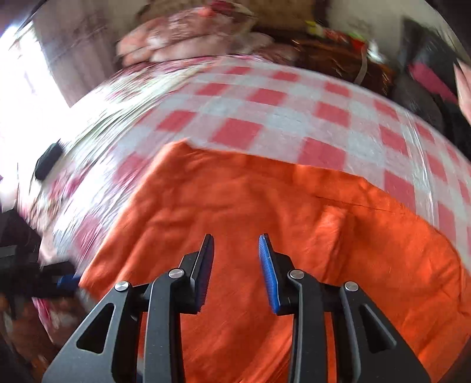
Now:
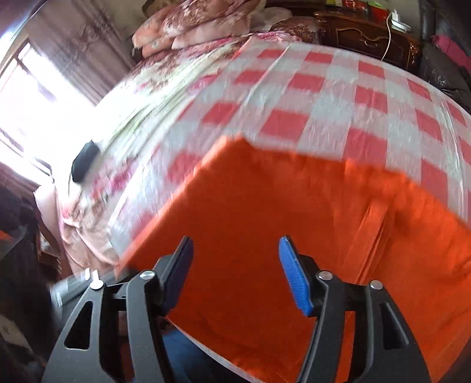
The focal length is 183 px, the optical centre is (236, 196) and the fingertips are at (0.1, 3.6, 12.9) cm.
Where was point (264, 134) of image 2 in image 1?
[216, 141]
